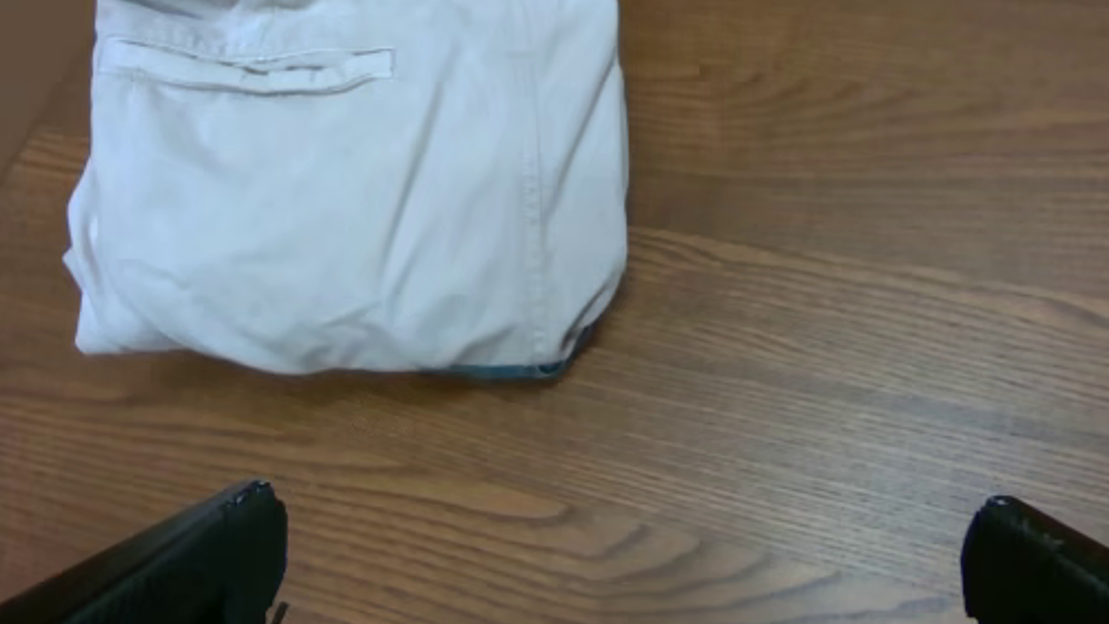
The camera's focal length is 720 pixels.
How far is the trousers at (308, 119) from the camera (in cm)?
33.3
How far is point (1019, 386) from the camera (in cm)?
36.0
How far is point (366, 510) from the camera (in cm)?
37.5
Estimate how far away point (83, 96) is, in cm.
52.7
